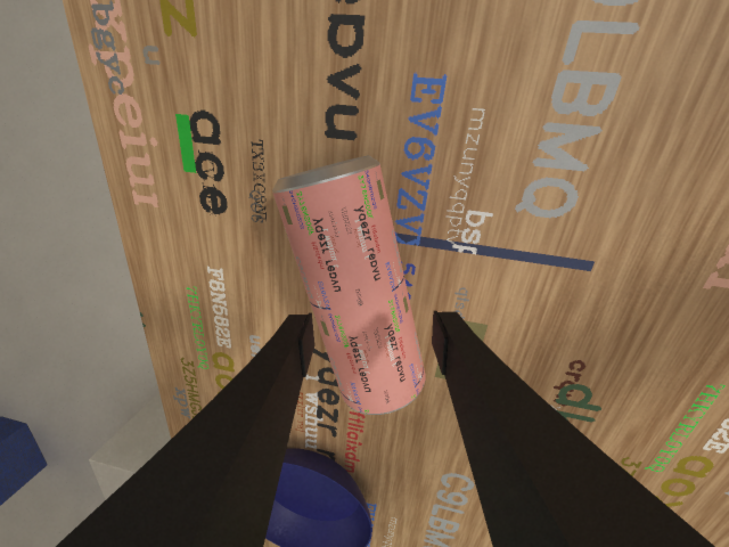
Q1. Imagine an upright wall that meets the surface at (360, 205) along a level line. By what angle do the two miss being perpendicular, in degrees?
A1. 44

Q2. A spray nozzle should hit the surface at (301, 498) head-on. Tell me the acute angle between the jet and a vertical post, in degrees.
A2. 0

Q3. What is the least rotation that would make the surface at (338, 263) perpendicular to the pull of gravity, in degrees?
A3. 9

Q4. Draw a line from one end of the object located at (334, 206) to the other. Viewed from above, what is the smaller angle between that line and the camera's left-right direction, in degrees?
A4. 76

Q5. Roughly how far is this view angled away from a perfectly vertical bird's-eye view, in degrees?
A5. 27

